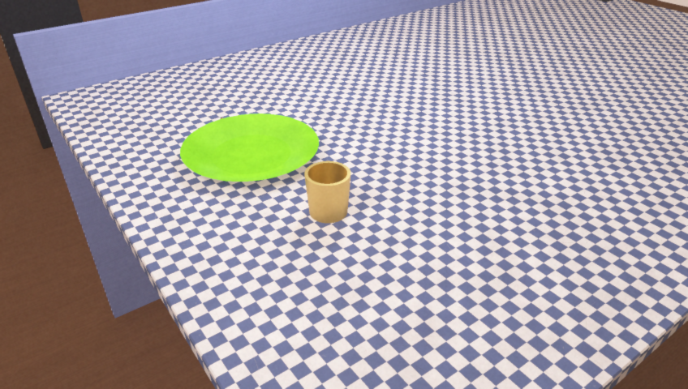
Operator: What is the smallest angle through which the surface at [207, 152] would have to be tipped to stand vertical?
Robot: 72 deg
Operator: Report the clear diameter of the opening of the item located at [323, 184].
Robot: 5.9 centimeters
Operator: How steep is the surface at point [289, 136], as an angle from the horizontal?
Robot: 19 deg
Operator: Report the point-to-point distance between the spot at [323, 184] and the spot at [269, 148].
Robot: 25.7 centimeters
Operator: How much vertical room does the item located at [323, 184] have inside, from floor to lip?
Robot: 6.7 centimeters
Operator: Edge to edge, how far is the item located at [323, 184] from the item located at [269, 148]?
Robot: 7.1 centimeters
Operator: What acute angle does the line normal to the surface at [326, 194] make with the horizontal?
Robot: 3 deg
